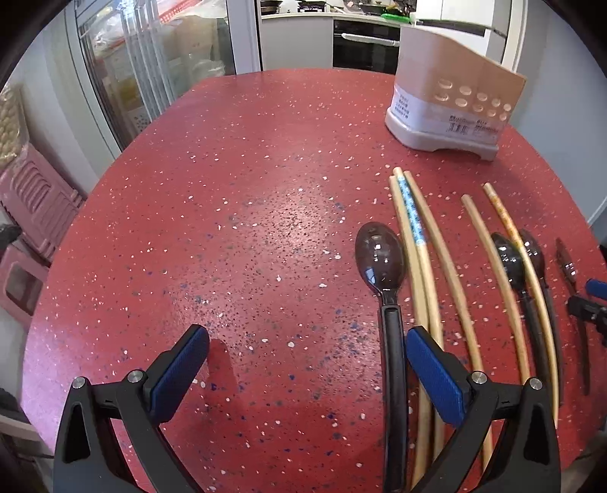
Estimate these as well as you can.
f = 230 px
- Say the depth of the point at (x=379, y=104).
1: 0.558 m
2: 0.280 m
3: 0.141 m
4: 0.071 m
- 2
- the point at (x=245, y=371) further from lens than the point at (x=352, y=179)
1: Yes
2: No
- 2
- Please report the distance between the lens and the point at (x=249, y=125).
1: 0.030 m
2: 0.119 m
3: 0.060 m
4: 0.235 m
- 4
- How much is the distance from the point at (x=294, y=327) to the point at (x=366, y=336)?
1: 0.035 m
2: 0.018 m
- 1
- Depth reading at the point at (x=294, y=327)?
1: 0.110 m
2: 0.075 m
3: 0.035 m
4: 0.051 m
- 1
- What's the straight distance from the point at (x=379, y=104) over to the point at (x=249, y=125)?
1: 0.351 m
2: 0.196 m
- 2
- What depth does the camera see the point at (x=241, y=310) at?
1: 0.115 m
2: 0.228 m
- 1
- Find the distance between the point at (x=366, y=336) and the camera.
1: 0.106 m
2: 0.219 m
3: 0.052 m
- 1
